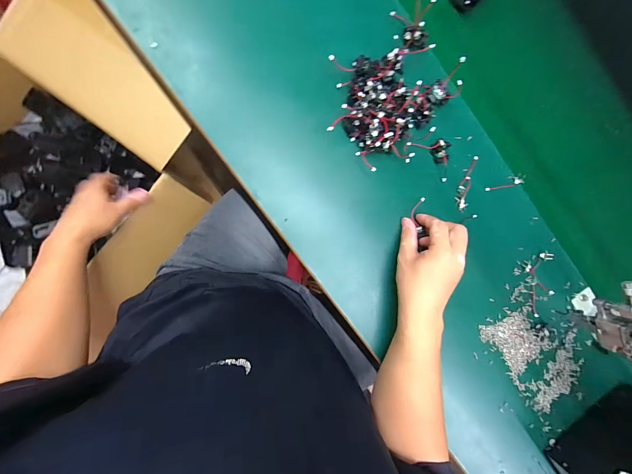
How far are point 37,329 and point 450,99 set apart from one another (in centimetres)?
61.5

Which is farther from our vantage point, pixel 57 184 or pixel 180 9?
pixel 57 184

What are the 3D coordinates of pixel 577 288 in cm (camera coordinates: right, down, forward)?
(43.2, 8.5, 47.1)

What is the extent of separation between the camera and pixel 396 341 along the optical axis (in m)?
0.397

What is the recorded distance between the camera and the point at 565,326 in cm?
46.1

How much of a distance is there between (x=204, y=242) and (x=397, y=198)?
345 mm

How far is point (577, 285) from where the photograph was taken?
1.537 ft

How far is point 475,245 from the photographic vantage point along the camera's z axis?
46.2 centimetres

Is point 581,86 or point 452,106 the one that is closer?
point 452,106

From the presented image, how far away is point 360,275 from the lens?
17.59 inches

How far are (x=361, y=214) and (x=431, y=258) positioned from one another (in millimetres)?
124

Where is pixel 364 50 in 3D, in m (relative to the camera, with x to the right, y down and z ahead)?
(0.070, -0.268, 0.411)

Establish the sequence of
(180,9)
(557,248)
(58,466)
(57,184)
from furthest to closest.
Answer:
(57,184) → (557,248) → (180,9) → (58,466)

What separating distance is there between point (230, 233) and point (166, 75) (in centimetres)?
26.0

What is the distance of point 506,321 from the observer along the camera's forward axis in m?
0.458

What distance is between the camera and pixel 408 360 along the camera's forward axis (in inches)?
14.89

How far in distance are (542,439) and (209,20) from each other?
821mm

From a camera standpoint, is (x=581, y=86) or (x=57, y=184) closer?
(x=581, y=86)

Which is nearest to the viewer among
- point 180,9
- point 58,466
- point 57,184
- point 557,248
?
point 58,466

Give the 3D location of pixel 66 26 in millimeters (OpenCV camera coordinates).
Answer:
(-418, -352, 478)

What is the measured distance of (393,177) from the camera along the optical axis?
42.5cm

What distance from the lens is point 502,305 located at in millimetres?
459

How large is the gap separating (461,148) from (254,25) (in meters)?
0.358
